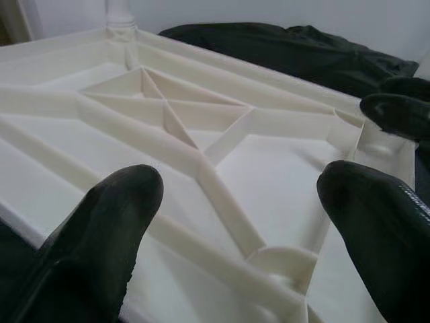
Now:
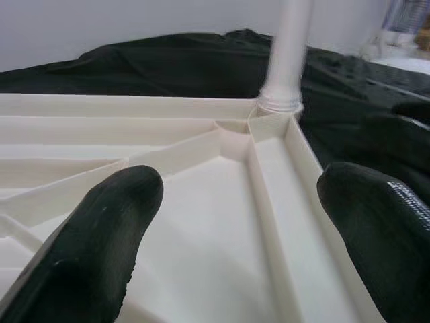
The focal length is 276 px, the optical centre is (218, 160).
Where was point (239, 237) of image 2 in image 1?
[305, 182]
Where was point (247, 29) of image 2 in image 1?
[310, 26]
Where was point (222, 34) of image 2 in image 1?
[286, 28]
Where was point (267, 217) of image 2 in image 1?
hidden
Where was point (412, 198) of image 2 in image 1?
on the gripper
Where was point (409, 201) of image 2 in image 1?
on the gripper
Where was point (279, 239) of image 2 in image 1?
hidden
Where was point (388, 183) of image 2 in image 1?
on the gripper
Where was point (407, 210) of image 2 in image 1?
on the gripper
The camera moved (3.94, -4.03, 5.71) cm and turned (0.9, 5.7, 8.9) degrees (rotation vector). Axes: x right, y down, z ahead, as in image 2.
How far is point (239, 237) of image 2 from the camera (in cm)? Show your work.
Same point in image 1: (305, 182)
Lens distortion: small
Without the rotation = (305, 182) rotated by (-0.9, -5.7, -8.9) degrees = (278, 174)
Parallax in y = 174 − 237 = -63 px
Pixels from centre = 174 − 160 = 14 px
Depth = (focal length × move down − pixels from centre × move ahead) / parallax = (276 × (-4.03) − 14 × 5.71) / (-63) = (-1112.28 − 79.94) / (-63) = -1192.22 / (-63) = 18.9 cm
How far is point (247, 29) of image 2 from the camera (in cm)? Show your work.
Same point in image 1: (310, 26)
Lens distortion: small
Without the rotation = (310, 26) rotated by (-0.9, -5.7, -8.9) degrees = (259, 24)
Parallax in x = 259 − 247 = 12 px
Pixels from centre = 259 − 218 = 41 px
Depth = (focal length × move right − pixels from centre × move ahead) / parallax = (276 × 3.94 − 41 × 5.71) / 12 = (1087.44 − 234.11) / 12 = 853.33 / 12 = 71.1 cm
